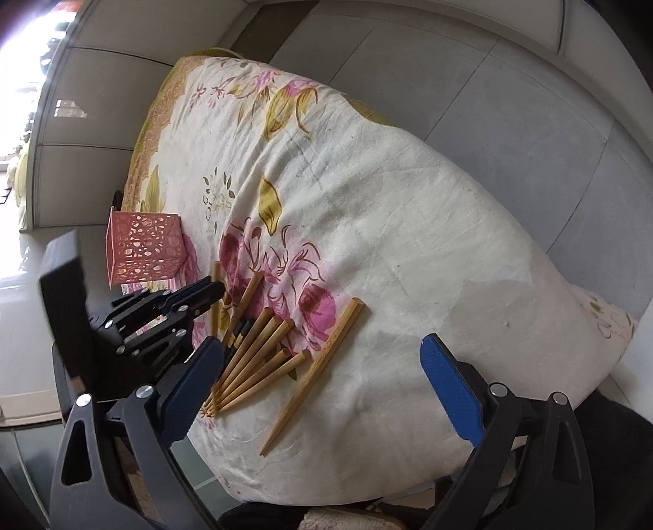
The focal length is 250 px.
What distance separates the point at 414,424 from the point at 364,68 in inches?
25.60

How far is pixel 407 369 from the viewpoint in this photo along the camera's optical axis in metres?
0.134

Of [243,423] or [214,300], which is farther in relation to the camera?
[243,423]

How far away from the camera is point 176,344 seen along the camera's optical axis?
0.158 metres

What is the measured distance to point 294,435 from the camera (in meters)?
0.199

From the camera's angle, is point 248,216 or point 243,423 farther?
point 243,423

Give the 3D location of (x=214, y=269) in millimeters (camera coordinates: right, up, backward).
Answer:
(-104, 0, -229)

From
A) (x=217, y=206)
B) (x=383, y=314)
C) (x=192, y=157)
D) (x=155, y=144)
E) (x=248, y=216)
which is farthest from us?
(x=155, y=144)

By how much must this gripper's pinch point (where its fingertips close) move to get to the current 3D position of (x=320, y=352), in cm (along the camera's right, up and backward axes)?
(-0.2, -2.0, -3.9)

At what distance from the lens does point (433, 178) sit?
4.71 inches

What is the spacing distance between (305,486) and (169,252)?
0.316 m

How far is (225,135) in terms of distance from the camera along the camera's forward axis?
0.227m

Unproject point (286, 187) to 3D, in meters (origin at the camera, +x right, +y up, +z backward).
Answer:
(-0.027, 0.061, -0.180)

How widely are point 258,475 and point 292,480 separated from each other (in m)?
0.078

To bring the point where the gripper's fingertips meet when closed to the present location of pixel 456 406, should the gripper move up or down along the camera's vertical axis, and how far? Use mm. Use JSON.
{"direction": "down", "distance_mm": 17}

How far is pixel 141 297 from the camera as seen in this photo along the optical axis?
0.205 m

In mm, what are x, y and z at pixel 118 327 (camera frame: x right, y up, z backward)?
(-178, -51, -163)

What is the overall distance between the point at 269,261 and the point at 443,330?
13.6 cm

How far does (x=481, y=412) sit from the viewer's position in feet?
0.202

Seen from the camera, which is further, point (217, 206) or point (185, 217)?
point (185, 217)

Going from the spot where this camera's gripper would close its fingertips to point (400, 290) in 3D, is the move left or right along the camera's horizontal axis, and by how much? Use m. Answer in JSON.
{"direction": "right", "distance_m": 0.042}

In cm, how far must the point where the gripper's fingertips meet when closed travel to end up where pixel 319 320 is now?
4.3

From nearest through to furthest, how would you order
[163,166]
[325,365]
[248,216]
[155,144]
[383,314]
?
[383,314] → [325,365] → [248,216] → [163,166] → [155,144]

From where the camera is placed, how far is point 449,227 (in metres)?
0.117

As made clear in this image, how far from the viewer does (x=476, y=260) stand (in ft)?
0.358

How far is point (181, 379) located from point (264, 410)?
0.175 metres

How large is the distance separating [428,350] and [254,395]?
190mm
